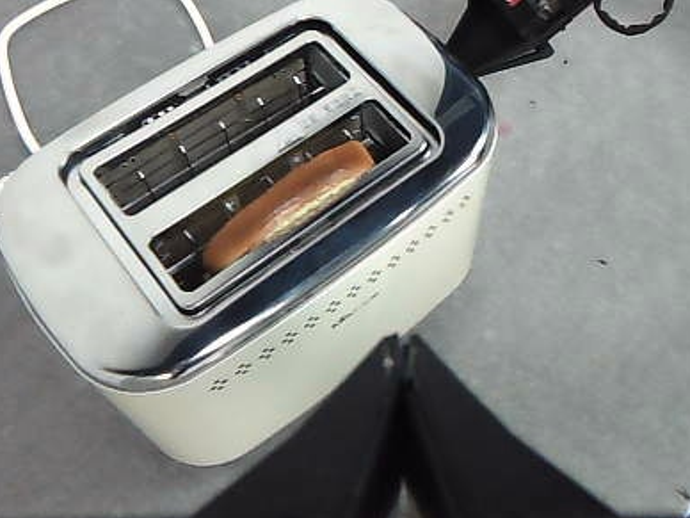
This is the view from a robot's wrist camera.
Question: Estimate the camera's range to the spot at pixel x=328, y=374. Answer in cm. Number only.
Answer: 49.7

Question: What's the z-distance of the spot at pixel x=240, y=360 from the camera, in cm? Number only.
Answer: 39.1

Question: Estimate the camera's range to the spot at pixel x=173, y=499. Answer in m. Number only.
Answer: 0.517

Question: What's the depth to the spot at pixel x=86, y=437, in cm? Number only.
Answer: 53.6

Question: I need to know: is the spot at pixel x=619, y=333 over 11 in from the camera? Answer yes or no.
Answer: Yes

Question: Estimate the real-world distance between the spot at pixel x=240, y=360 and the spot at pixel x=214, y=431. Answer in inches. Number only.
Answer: 3.1

